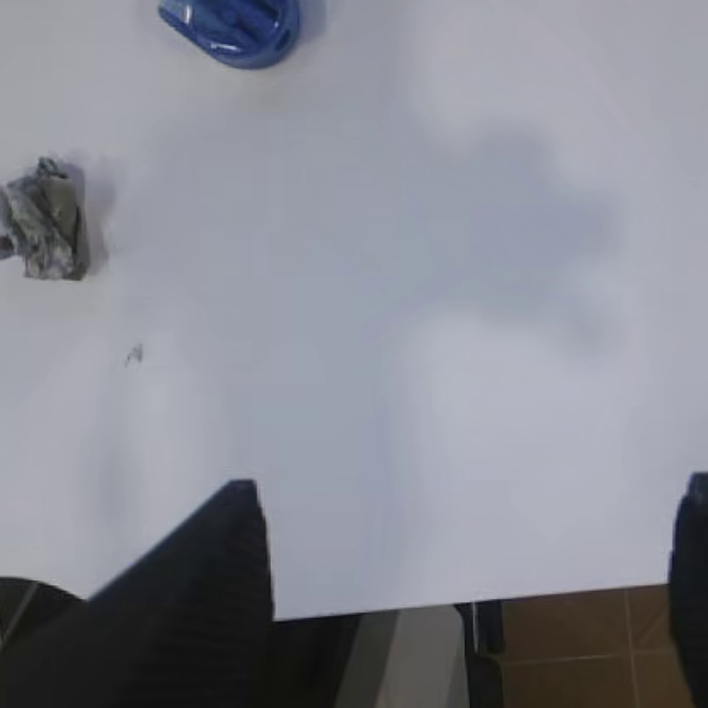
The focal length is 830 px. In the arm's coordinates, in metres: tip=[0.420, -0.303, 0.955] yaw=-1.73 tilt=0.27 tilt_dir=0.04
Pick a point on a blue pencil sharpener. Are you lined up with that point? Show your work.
Blue pencil sharpener: pixel (228, 0)
Going straight down, the gripper lands at: (481, 321)
Offset right in the image: about -0.079 m
Offset up in the image: about 0.103 m
Image right, in the arm's axes = (cos(yaw), sin(yaw)) = (cos(-1.73), sin(-1.73)) = (-0.159, -0.987)
Image up, in the arm's axes = (-sin(yaw), cos(yaw)) = (0.987, -0.159)
Move = offset right * image right + offset up * image up = -0.079 * (-0.159, -0.987) + 0.103 * (0.987, -0.159) = (0.114, 0.062) m
Target = tip + move = (0.420, -0.303) + (0.114, 0.062) = (0.534, -0.241) m
Distance to move = sqrt(0.114^2 + 0.062^2) = 0.130 m
Lined up (within 0.02 m)? 0.130 >= 0.02, so no
